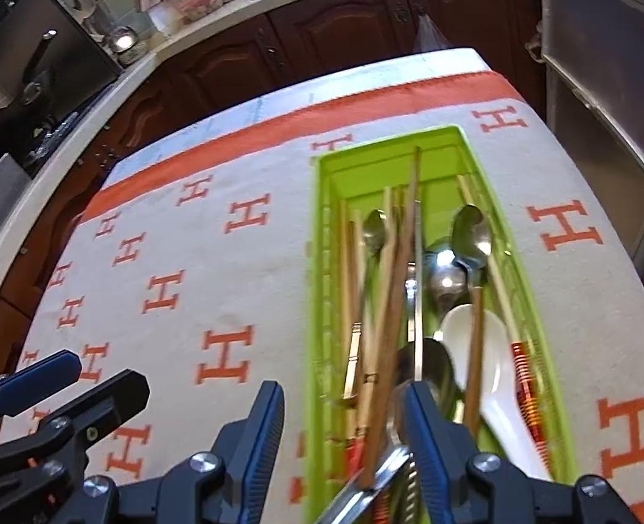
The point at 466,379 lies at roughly 171 millimetres from the camera.
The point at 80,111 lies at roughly 797 millimetres from the camera.
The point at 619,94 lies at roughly 502 millimetres from the camera.
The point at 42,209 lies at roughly 543 millimetres from the camera.
